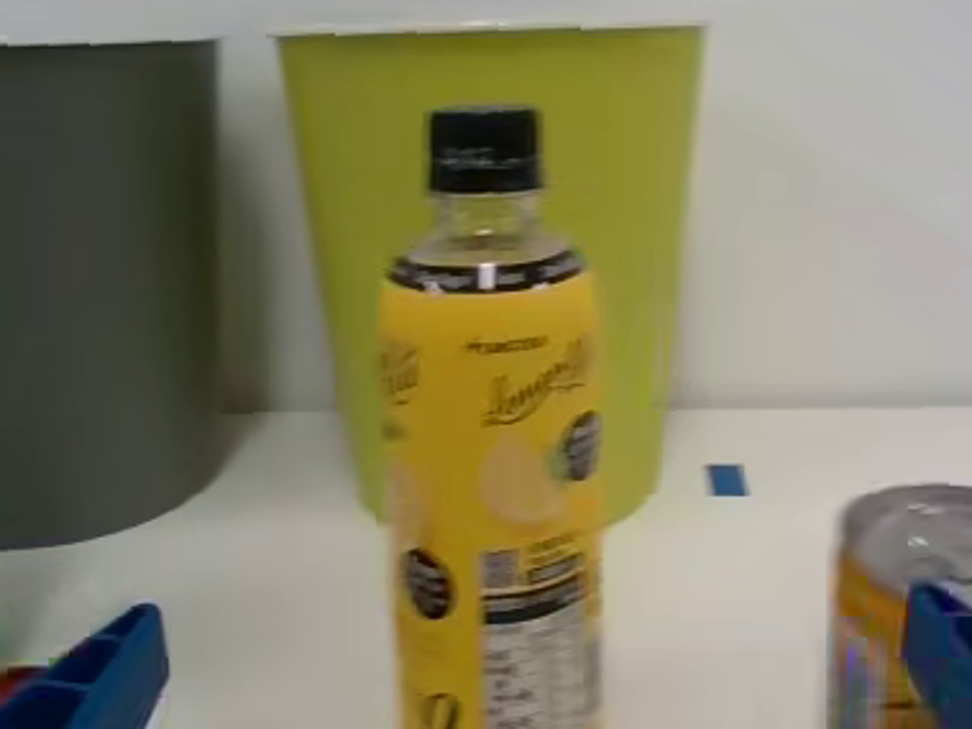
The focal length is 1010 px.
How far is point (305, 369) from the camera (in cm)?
63.0
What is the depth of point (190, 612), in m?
0.413
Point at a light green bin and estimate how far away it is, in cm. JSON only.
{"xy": [617, 129], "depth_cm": 41.6}
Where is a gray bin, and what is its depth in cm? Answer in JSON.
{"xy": [67, 236], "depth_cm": 42.8}
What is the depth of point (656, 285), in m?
0.464
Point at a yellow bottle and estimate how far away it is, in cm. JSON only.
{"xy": [489, 356], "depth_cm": 25.5}
